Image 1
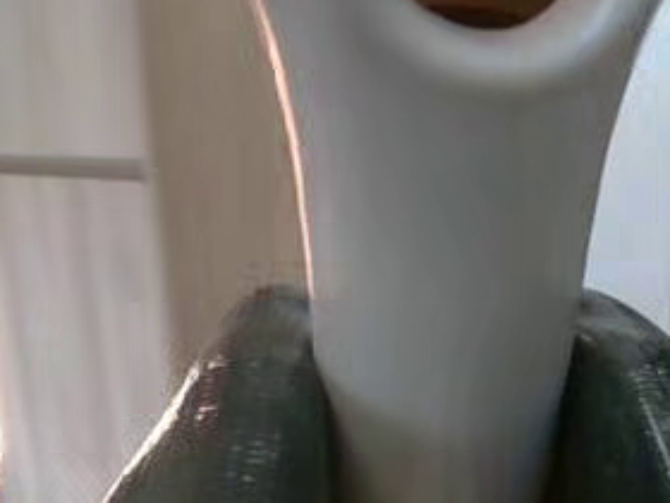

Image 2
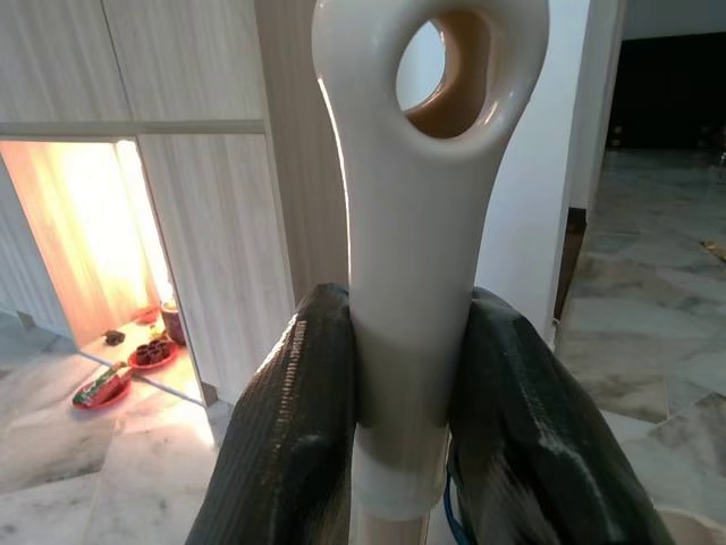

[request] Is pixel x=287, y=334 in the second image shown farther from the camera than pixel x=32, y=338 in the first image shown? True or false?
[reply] false
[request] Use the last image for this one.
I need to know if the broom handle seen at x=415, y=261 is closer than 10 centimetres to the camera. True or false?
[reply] true
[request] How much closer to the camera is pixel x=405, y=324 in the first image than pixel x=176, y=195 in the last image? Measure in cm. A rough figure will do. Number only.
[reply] 94
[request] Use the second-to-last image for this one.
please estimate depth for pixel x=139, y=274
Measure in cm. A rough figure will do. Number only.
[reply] 112
